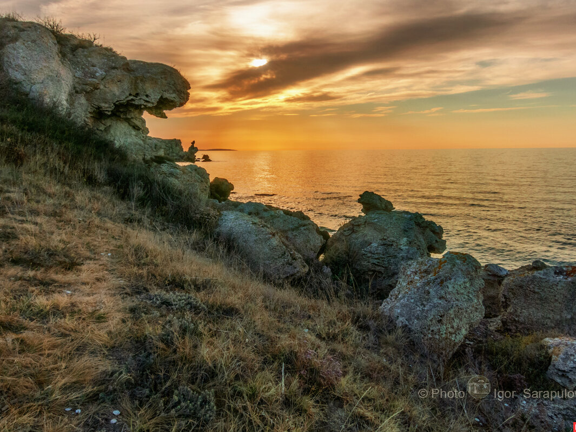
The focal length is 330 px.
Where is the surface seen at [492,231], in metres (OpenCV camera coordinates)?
(13.38, 0.99, 21.45)

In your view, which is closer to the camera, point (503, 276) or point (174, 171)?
point (503, 276)

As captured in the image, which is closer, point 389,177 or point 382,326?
point 382,326

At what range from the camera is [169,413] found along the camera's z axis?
8.43 ft

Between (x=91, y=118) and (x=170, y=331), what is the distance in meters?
12.6

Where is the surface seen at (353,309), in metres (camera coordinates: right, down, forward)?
(1.10, 1.57, 5.51)

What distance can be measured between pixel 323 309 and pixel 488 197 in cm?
3472

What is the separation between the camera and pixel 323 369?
345 centimetres

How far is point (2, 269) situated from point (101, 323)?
1.78m

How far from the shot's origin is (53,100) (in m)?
11.3

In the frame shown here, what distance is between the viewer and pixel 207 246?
7202 millimetres

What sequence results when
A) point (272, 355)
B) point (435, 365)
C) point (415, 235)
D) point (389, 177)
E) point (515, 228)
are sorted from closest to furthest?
1. point (272, 355)
2. point (435, 365)
3. point (415, 235)
4. point (515, 228)
5. point (389, 177)

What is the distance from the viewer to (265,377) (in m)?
3.14

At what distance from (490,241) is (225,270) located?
1858 centimetres

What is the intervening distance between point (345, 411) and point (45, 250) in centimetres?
460

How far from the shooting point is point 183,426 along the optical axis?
251cm

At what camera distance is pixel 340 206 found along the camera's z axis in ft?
94.0

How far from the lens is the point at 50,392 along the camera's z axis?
8.25 feet

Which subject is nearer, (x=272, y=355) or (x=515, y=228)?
(x=272, y=355)

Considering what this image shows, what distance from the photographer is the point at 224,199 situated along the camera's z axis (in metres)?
23.1

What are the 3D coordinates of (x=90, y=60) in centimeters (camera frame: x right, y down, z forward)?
(-772, -608, 1294)

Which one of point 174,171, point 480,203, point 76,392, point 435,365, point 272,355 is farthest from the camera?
point 480,203

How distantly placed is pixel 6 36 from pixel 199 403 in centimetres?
1455
